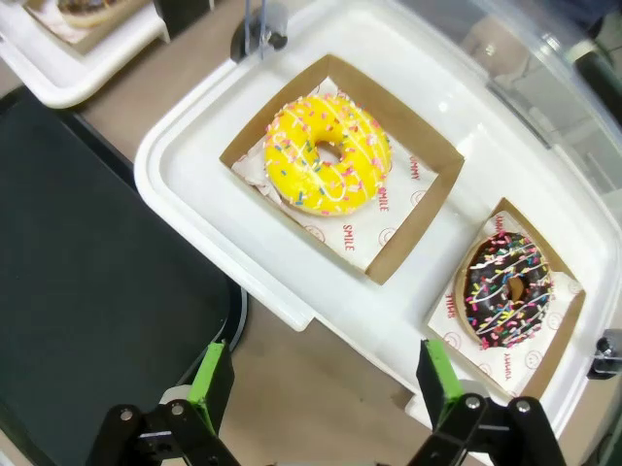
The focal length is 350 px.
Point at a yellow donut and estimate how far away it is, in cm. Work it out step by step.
Location: (323, 188)
Endpoints: (265, 154), (390, 154)
Size in the image = 390 − 265 = 125 px
Actual size ≈ 8.9 cm
Depth = focal length × actual size / size in the image = 350 × 8.9 / 125 = 24.9 cm
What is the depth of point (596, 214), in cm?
30.5
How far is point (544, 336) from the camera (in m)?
0.270
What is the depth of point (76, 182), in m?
0.244
